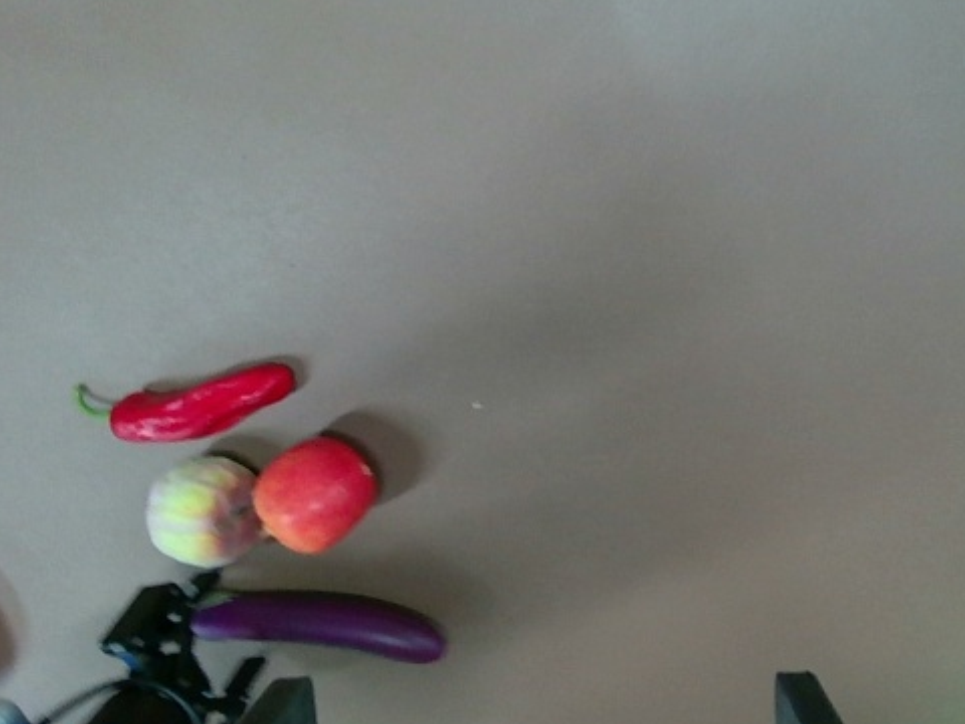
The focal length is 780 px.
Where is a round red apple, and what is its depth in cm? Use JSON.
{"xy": [318, 489], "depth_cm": 51.0}
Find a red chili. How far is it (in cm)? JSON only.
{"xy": [206, 409], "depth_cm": 52.3}
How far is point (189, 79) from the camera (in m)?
0.465
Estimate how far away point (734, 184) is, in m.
0.456
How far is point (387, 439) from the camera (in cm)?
56.0
